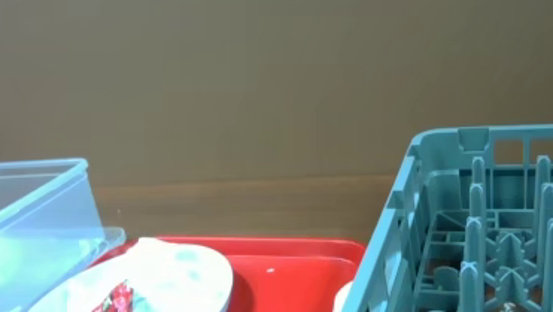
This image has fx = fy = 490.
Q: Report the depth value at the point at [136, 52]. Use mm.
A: approximately 689mm
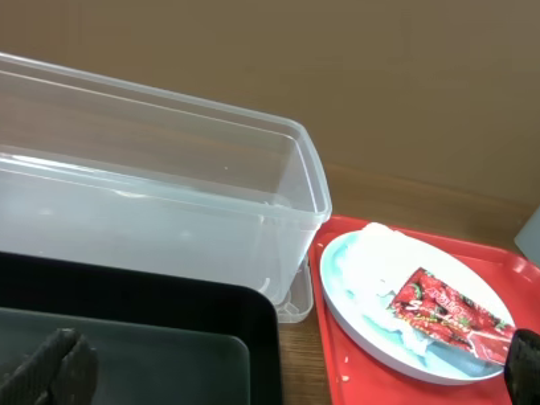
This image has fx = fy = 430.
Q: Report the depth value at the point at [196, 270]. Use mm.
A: approximately 314mm
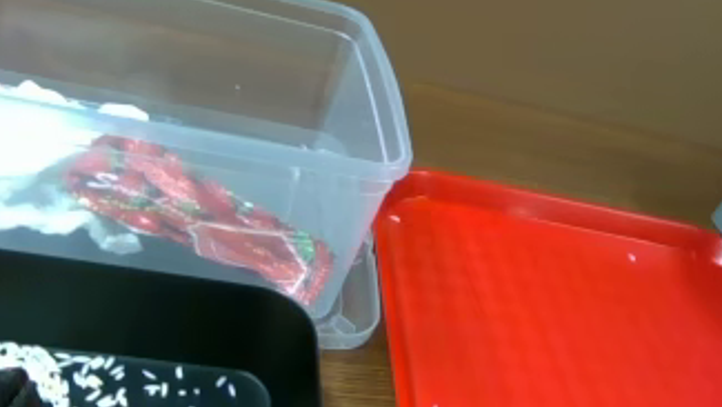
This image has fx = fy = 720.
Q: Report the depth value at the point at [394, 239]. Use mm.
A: approximately 436mm
